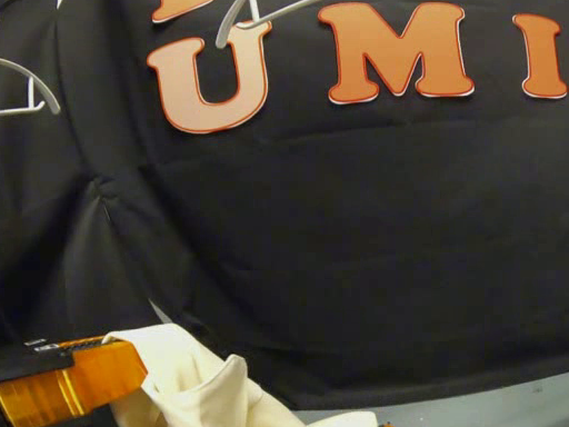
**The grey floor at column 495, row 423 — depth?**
0.760 metres.

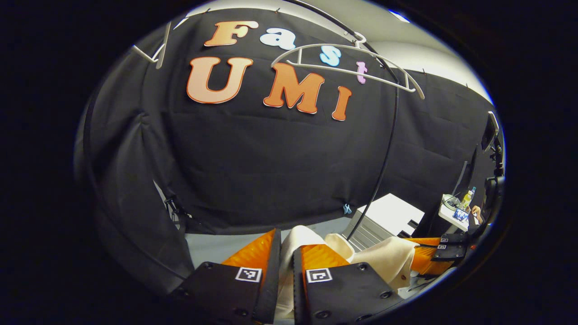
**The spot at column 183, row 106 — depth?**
0.526 metres.

